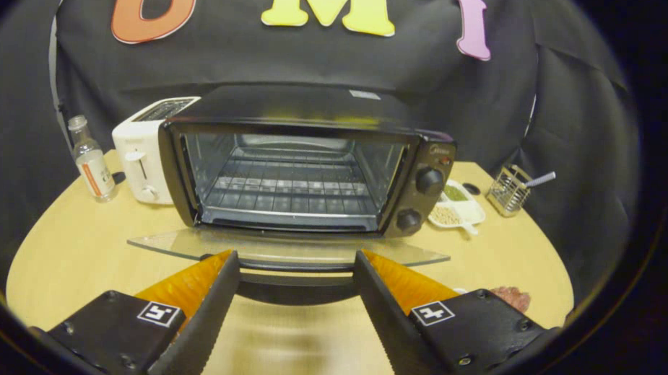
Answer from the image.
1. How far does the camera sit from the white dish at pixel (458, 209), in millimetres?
Around 422mm
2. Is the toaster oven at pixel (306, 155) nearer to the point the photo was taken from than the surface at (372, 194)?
No
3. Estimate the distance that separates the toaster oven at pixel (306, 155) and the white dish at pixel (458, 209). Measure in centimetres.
Around 33.6cm
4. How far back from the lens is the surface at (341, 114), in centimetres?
Around 25.6cm
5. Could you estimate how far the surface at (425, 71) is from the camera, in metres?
Around 0.564m
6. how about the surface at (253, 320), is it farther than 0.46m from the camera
No
